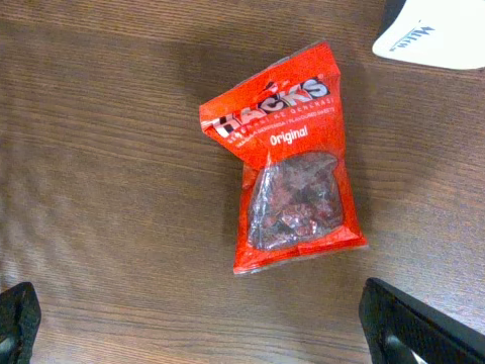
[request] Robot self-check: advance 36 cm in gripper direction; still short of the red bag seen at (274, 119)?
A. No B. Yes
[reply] A.
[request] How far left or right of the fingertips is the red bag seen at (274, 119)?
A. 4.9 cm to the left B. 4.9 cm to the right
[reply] B.
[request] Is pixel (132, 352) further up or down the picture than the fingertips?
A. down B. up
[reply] A.
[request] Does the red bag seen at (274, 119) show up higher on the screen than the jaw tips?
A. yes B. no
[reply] A.
